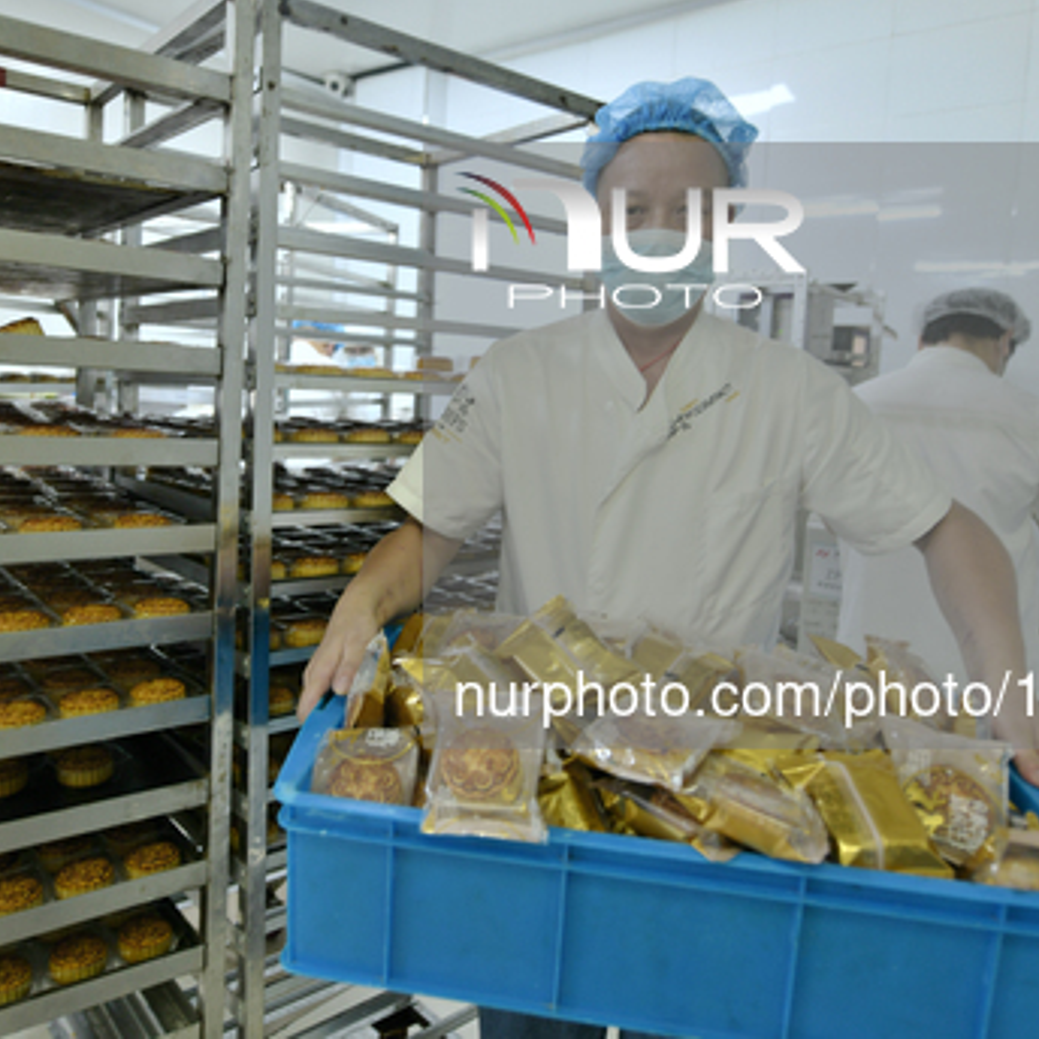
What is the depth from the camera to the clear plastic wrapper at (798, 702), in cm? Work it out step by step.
Opposite edges: (740, 652), (844, 745)
True size parallel to the image plane ≈ 16.7 cm
Apparent size = √((844 − 740)² + (745 − 652)²) = 140 px
Focal length ≈ 870 px
Depth = focal length × true size ÷ apparent size = 870 × 16.7 ÷ 140 = 103.8 cm
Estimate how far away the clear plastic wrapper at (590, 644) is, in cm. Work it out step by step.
Opposite edges: (547, 601), (634, 683)
True size parallel to the image plane ≈ 15.4 cm
Apparent size = √((634 − 547)² + (683 − 601)²) = 120 px
Depth = focal length × true size ÷ apparent size = 870 × 15.4 ÷ 120 = 111.7 cm
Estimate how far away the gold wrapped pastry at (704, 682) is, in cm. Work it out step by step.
Opposite edges: (707, 652), (707, 713)
True size parallel to the image plane ≈ 7.6 cm
Apparent size = 713 − 652 = 61 px
Depth = focal length × true size ÷ apparent size = 870 × 7.6 ÷ 61 = 108.4 cm
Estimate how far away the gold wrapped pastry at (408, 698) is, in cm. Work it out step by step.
Opposite edges: (408, 656), (425, 752)
True size parallel to the image plane ≈ 11.6 cm
Apparent size = √((425 − 408)² + (752 − 656)²) = 97 px
Depth = focal length × true size ÷ apparent size = 870 × 11.6 ÷ 97 = 104.0 cm
